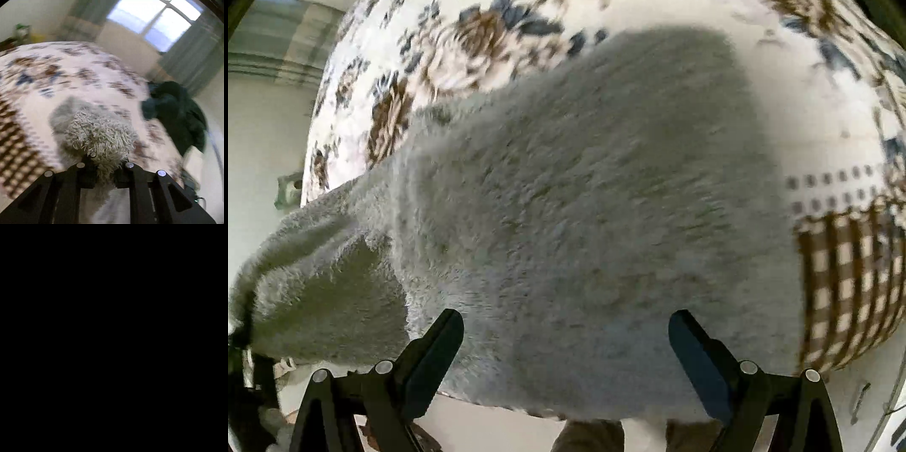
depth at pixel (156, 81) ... 1.659 meters.
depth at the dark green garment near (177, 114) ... 0.753 meters.
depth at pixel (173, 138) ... 0.775 meters.
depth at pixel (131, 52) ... 1.602 meters.
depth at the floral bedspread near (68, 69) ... 0.608 meters.
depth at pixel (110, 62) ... 1.201 meters.
